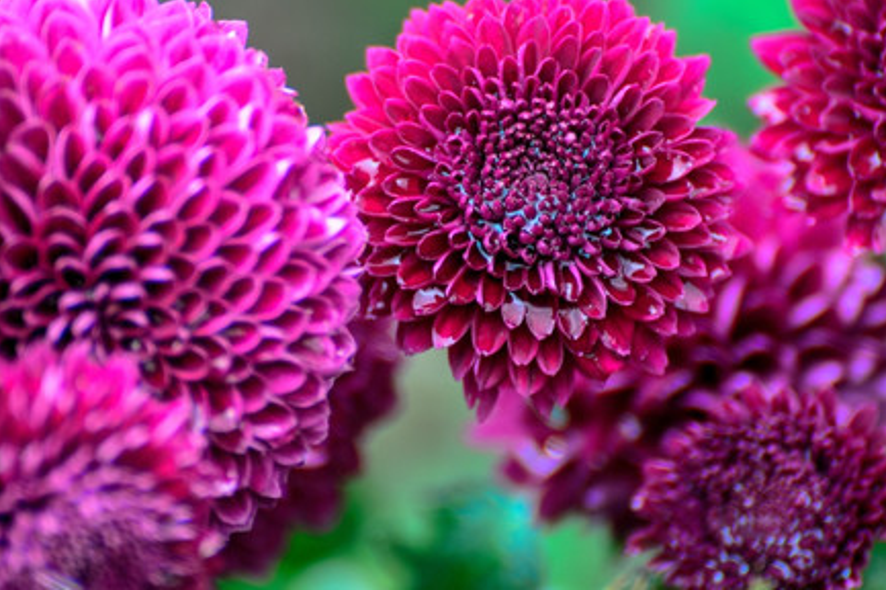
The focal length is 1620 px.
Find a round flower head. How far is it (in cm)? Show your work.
Position in the image: (156, 214)
Endpoints: (1, 1), (320, 439)
Apparent size = √((320 − 1)² + (439 − 1)²) = 542 px
Physical size ≈ 5.8 cm
Depth = focal length × physical size / apparent size = 1620 × 5.8 / 542 = 17.3 cm
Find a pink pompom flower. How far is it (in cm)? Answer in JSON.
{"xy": [537, 187], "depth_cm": 18.9}
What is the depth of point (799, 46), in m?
0.207
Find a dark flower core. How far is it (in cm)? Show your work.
Position in the image: (539, 171)
Endpoints: (506, 64), (567, 259)
Apparent size = √((567 − 506)² + (259 − 64)²) = 204 px
Physical size ≈ 2.4 cm
Depth = focal length × physical size / apparent size = 1620 × 2.4 / 204 = 19.1 cm
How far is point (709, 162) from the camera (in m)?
0.191
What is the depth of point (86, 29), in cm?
17.9
